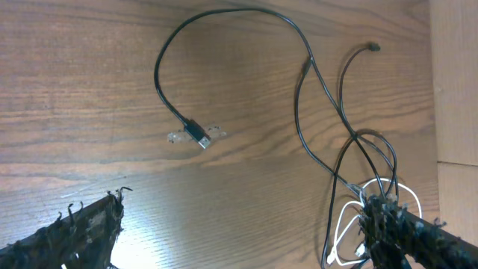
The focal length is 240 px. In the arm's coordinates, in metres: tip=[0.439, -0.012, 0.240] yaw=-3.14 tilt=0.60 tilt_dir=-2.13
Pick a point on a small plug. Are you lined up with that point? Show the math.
Small plug: pixel (193, 128)
Spot straight below the gripper: (174, 170)
Error right in the picture ≈ 0.022 m
Error up in the picture ≈ 0.058 m
Picture right, in the arm's axes = (cos(yaw), sin(yaw)) = (cos(-3.14), sin(-3.14)) = (-1.000, -0.002)
Picture up, in the arm's axes = (-sin(yaw), cos(yaw)) = (0.002, -1.000)
Move = error right · picture right + error up · picture up = 0.022 · (-1.000, -0.002) + 0.058 · (0.002, -1.000) = (-0.022, -0.058) m
Target = tip + move = (0.439, -0.012) + (-0.022, -0.058) = (0.417, -0.070) m
Distance to move = √((-0.022)² + (-0.058)²) = 0.062 m
Lined up (within 0.02 m)? 0.062 ≥ 0.02, so no
